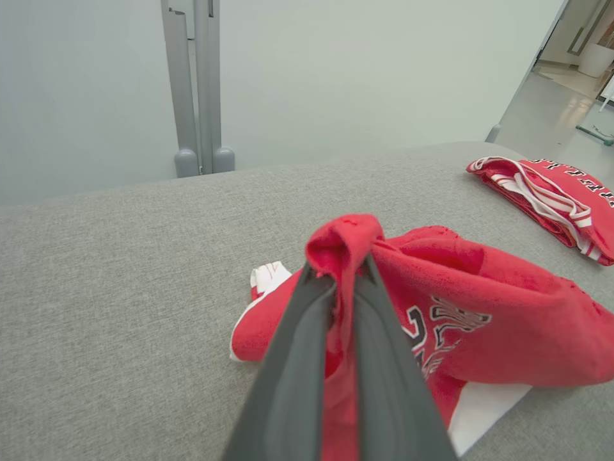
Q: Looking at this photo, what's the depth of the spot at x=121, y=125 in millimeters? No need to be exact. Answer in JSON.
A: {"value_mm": 525}
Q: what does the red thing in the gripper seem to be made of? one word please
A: fabric
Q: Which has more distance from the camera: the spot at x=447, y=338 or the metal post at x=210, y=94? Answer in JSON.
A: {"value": "metal post at x=210, y=94"}
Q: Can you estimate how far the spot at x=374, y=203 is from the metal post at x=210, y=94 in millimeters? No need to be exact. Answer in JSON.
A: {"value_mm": 385}
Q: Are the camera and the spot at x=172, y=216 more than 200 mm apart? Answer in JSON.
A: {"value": true}
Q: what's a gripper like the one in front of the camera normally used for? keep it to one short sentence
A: it's used for grabbing and holding things.
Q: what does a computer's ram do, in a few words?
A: holds data temporarily while in use
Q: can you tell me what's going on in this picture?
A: a gripper is pinching a piece of red clothing with white trim on a grey surface, with another folded red garment lying further back on the right.
